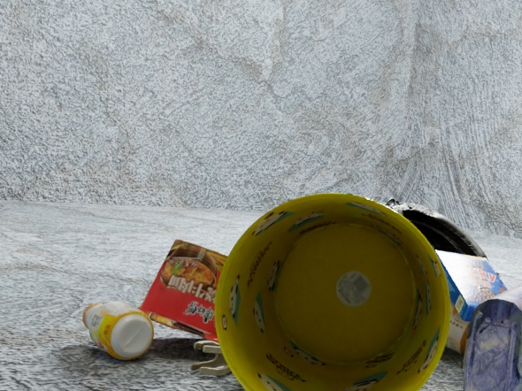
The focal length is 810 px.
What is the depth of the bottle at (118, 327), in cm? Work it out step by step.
Endpoints: (84, 325), (152, 325)
Actual span ~ 8.2 cm
Apparent span = 152 - 84 = 68 px
Depth = focal length * actual span / apparent span = 810 * 8.2 / 68 = 97.7 cm
